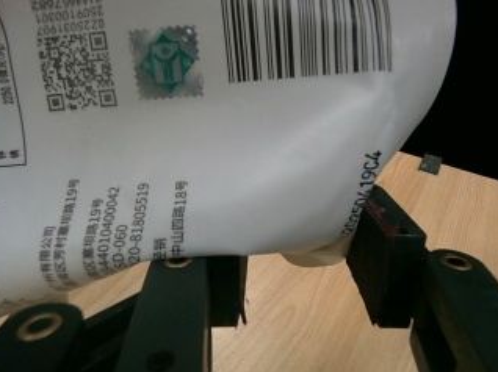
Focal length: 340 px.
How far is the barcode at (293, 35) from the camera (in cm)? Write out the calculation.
Real size ≈ 3.0 cm
Edge pixels: (225, 41), (389, 29)
Apparent size = √((389 − 225)² + (41 − 29)²) = 164 px
Distance from the camera = focal length × real size / apparent size = 340 × 3.0 / 164 = 6.2 cm
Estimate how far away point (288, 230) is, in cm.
6.7
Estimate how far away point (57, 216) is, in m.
0.065
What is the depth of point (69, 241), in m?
0.064
